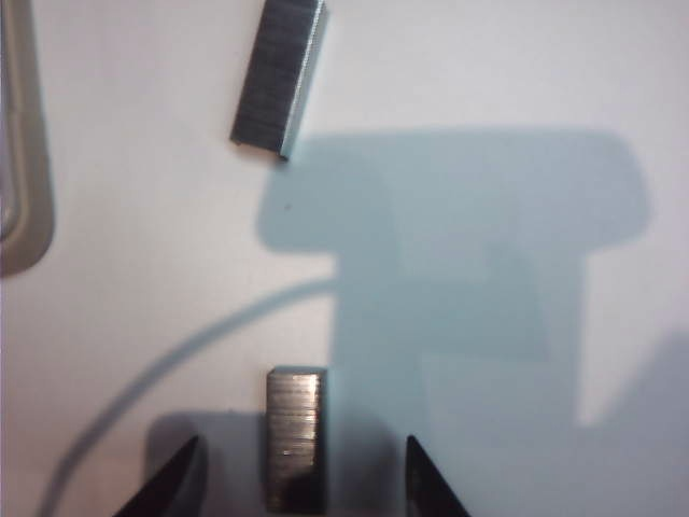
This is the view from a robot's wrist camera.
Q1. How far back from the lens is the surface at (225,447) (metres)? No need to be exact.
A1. about 0.11m

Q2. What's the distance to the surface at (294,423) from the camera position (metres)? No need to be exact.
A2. about 0.11m

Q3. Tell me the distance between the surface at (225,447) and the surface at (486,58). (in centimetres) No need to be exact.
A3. about 10cm

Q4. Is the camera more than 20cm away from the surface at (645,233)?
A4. no

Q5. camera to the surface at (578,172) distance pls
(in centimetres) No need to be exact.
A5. about 10cm

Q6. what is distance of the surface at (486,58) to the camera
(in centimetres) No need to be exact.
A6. about 11cm

